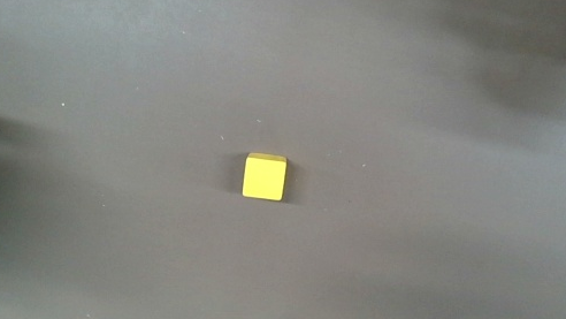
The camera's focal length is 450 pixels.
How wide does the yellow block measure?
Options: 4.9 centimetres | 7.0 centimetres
4.9 centimetres

